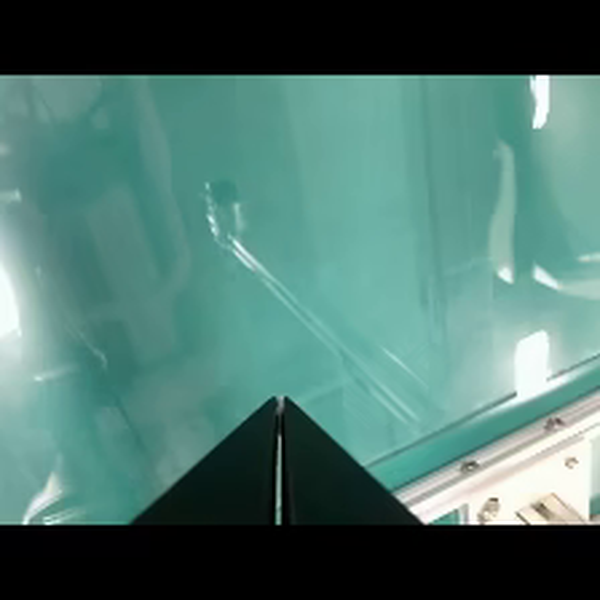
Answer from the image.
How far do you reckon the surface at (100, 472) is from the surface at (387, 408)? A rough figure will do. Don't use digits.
seventeen centimetres

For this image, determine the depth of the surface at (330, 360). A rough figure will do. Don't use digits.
thirty-six centimetres

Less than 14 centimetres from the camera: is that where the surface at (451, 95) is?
no

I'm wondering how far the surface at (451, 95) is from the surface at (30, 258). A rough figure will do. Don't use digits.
twenty-two centimetres

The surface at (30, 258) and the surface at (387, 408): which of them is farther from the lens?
the surface at (387, 408)

